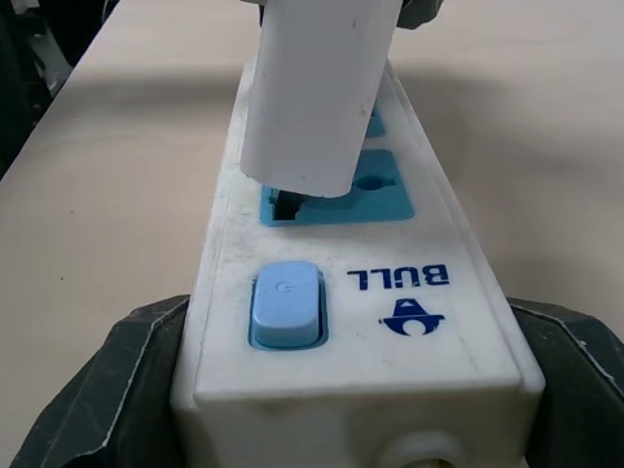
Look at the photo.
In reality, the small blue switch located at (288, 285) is 0.4 inches wide.
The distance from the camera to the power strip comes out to 2.8 inches.
